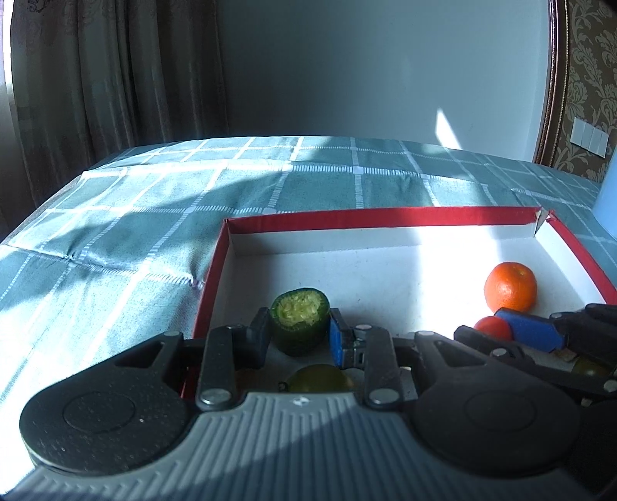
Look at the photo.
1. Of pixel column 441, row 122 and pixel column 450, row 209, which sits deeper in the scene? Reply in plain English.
Pixel column 441, row 122, I'd say.
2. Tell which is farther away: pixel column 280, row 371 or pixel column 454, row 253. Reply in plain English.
That's pixel column 454, row 253.
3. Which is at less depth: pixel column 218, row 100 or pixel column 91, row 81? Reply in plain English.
Pretty sure it's pixel column 91, row 81.
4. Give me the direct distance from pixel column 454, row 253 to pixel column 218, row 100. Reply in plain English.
That's roughly 118 cm.
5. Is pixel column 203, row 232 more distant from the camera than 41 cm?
no
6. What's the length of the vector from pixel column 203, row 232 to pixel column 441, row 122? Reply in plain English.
It comes to 93 cm.
